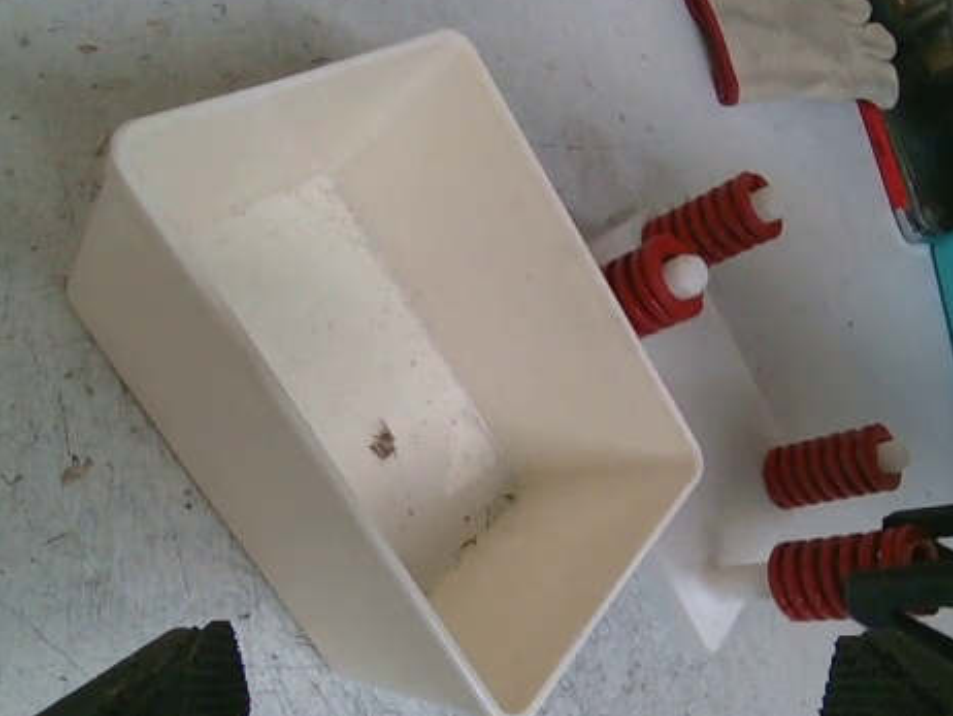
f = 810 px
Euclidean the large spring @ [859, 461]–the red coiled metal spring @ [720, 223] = 0.115 m
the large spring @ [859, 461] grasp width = 0.028 m
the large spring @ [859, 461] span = 0.066 m
